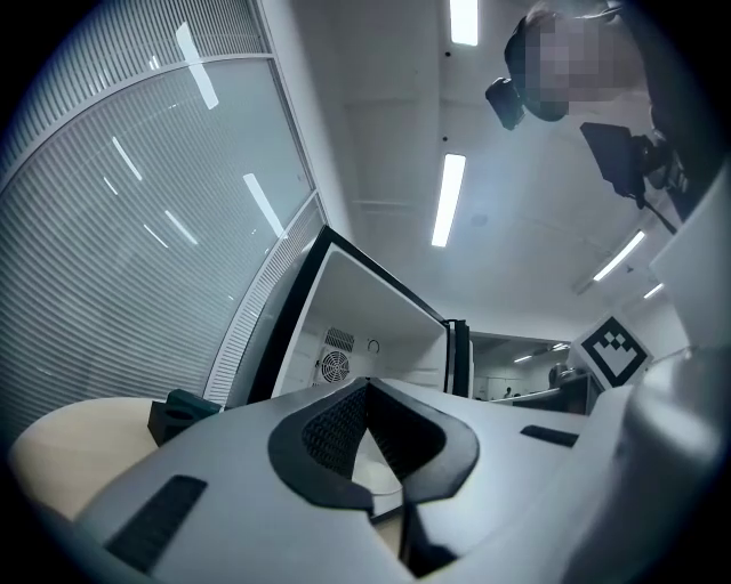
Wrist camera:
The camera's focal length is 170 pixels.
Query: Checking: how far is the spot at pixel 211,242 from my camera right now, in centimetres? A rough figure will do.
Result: 62 cm
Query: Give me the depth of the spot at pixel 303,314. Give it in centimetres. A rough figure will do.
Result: 20 cm
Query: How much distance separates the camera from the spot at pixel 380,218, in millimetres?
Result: 2447 mm
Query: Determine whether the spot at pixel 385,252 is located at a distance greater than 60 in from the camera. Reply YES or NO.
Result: YES
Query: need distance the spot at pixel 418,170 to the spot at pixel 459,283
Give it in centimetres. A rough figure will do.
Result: 197 cm
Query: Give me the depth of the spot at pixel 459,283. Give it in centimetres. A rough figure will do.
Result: 285 cm
